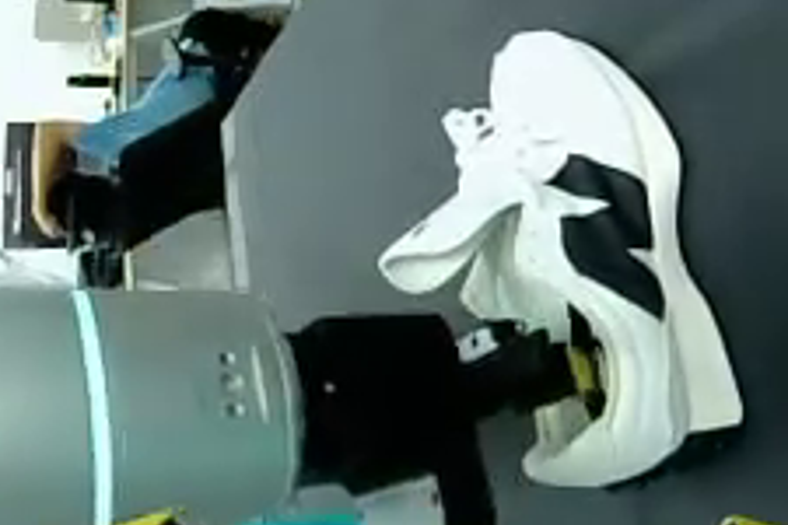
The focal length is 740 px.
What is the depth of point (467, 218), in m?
0.383
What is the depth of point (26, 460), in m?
0.198
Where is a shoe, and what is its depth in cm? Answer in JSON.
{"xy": [555, 225], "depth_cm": 39.4}
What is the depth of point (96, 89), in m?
3.193
